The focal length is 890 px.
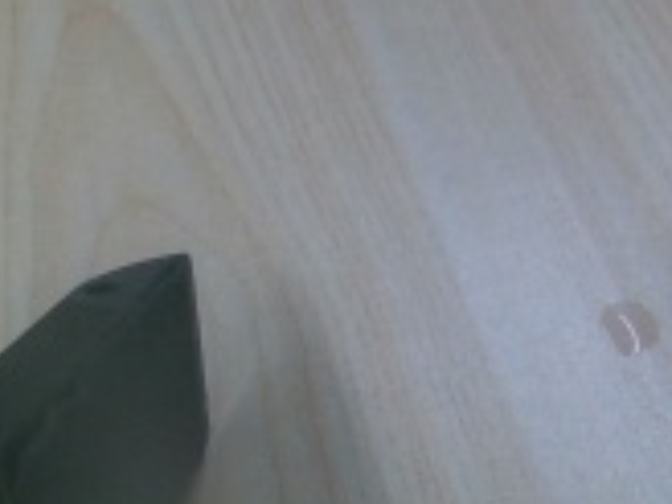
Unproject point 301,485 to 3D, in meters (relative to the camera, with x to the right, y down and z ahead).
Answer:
(-0.004, 0.026, 0.102)

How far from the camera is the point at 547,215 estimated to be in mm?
114

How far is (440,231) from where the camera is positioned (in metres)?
0.115

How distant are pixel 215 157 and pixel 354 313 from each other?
0.031 m

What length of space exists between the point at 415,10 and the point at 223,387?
64 millimetres

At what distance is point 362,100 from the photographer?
12.7 cm

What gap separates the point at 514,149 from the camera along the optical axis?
0.120 metres

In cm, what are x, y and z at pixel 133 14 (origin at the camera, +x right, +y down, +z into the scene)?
(-3.0, -3.6, 14.1)

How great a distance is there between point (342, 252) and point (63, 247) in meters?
0.036

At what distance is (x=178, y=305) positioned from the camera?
0.292 ft

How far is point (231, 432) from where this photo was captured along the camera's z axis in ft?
0.348

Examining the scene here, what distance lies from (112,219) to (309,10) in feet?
0.142

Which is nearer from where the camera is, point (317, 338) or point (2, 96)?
point (317, 338)

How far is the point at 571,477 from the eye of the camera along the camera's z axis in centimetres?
9.8

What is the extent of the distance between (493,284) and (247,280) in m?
0.031

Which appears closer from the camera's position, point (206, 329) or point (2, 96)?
point (206, 329)

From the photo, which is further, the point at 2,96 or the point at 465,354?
the point at 2,96

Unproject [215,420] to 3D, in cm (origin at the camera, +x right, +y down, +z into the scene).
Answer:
(-1.4, 2.0, 10.7)

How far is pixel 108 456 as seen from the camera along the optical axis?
75mm

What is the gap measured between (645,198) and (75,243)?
7.5cm

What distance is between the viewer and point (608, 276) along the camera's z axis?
0.109 metres
